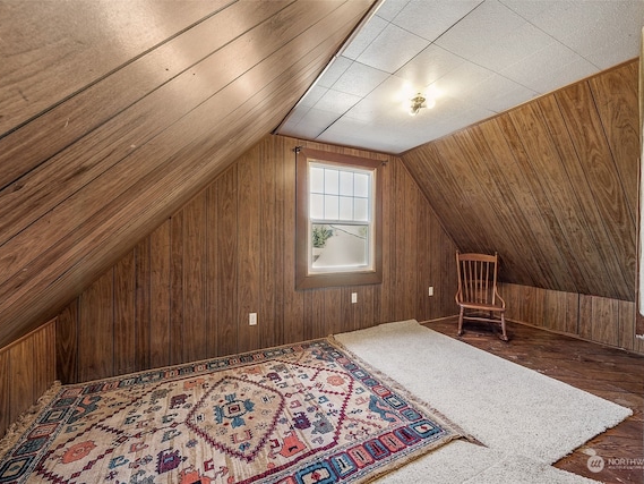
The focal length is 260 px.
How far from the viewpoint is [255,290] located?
8.36 feet

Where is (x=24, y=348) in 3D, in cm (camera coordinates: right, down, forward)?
(-193, 69, 155)

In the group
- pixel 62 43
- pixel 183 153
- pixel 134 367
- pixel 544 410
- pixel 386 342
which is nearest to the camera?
pixel 62 43

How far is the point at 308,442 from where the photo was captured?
1.41 meters

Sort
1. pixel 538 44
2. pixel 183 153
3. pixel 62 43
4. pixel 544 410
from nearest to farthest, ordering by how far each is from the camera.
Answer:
pixel 62 43 < pixel 183 153 < pixel 538 44 < pixel 544 410

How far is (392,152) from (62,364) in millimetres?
3816

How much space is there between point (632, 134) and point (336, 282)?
2.49 m

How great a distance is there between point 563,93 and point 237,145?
2.32m

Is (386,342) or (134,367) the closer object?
(134,367)

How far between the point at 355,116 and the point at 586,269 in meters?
2.84

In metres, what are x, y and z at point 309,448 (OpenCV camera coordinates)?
(-0.07, 1.11, 1.37)

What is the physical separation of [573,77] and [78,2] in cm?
250

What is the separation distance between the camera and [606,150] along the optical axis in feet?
6.36

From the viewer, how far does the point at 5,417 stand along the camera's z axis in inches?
54.4

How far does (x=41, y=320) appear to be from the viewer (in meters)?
1.61

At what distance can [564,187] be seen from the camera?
91.3 inches

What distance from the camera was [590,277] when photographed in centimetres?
283

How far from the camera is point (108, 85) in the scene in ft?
1.55

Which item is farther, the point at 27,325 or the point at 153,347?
the point at 153,347

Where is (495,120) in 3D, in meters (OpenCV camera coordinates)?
(1.49, -1.05, 2.31)

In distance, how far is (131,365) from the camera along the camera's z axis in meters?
2.07

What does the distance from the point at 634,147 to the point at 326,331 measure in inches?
111

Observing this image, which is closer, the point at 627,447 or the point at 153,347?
the point at 627,447
